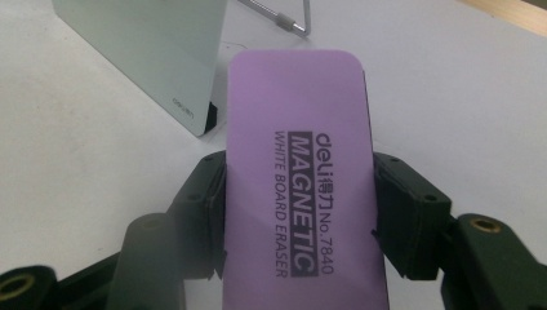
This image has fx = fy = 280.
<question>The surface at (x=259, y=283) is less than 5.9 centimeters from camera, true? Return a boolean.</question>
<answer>false</answer>
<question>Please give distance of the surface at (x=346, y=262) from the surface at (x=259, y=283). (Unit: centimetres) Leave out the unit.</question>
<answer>2.6</answer>
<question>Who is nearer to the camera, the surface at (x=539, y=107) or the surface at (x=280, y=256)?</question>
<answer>surface at (x=280, y=256)</answer>
